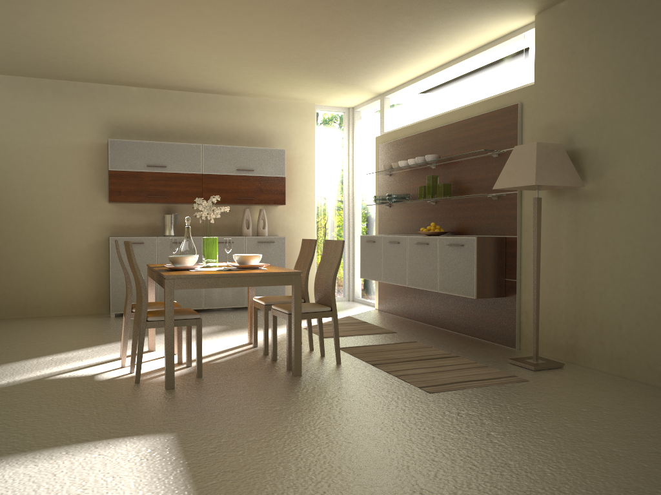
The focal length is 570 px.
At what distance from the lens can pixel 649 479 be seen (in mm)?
2511

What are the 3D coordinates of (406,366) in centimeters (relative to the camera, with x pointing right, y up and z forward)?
(61, -96, 460)

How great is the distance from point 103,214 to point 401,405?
5342 mm

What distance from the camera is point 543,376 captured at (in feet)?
14.1

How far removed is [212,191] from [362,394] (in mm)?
4551

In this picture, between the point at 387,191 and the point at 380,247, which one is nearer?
the point at 380,247

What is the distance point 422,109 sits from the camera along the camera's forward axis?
7008mm

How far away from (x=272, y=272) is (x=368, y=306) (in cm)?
425

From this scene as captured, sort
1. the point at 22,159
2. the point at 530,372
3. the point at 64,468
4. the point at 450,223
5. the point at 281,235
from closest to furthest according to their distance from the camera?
the point at 64,468 → the point at 530,372 → the point at 450,223 → the point at 22,159 → the point at 281,235

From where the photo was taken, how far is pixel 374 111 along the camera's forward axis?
26.9 ft

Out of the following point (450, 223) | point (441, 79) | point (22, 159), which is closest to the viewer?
point (450, 223)

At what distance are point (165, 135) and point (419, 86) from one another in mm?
3426

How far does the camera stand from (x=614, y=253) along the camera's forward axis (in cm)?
431

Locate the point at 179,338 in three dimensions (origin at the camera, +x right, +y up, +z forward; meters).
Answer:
(-1.24, -0.74, 4.70)

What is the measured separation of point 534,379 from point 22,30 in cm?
550

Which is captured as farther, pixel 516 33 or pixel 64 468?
pixel 516 33

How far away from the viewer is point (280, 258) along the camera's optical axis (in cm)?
803

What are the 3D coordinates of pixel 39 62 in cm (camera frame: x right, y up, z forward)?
(-328, 209, 645)

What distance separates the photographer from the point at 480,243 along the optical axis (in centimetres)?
526

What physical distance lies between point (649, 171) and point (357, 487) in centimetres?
308

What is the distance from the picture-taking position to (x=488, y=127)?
5.60m

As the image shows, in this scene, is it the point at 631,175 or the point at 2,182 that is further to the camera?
the point at 2,182

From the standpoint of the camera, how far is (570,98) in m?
4.68
